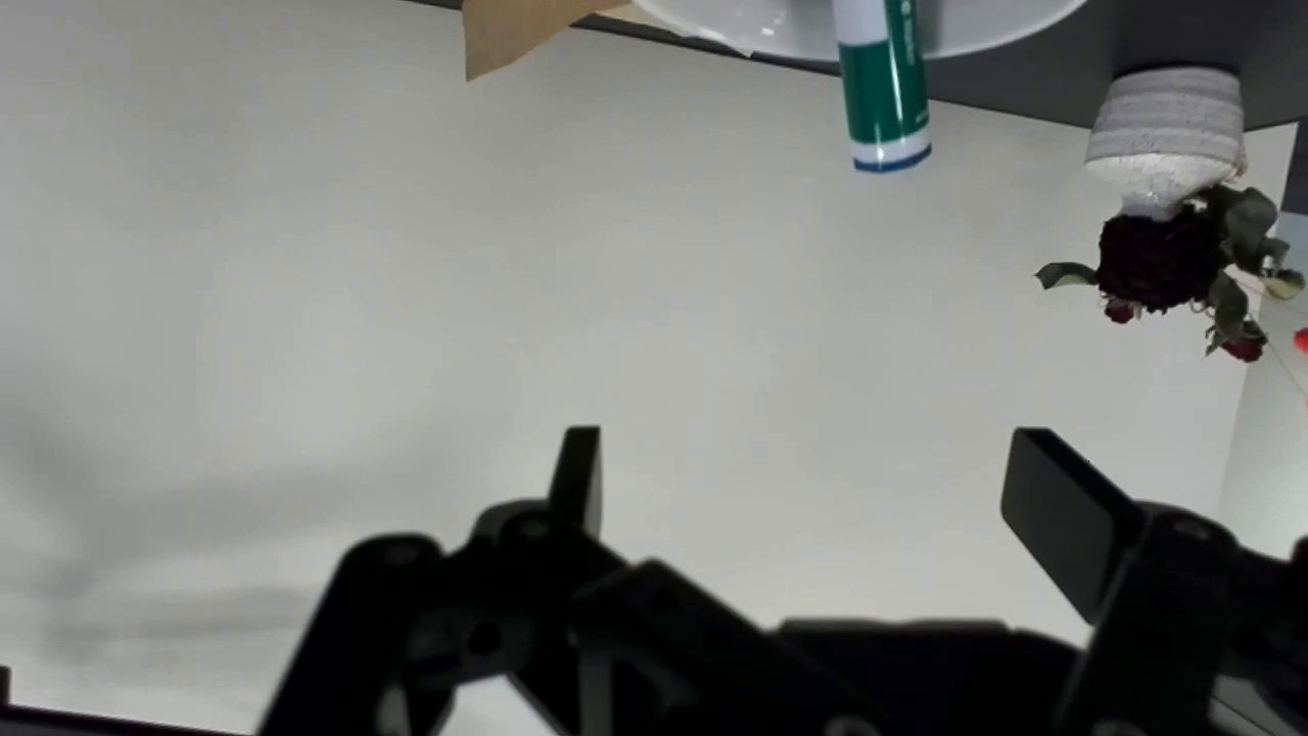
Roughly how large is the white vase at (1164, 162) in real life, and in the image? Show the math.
True size ≈ 8.4 cm
Edge pixels: (1161, 68), (1167, 218)
Size in the image = √((1167 - 1161)² + (218 - 68)²) = 150 px
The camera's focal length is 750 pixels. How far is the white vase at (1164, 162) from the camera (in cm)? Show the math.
Distance = focal length · true size / size in the image = 750 · 8.4 / 150 = 42.0 cm
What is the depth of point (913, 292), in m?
0.602
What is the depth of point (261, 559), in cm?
61.7
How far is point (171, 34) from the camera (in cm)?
50.2
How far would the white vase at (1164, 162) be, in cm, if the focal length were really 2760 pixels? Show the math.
Distance = focal length · true size / size in the image = 2760 · 8.4 / 150 = 154.6 cm
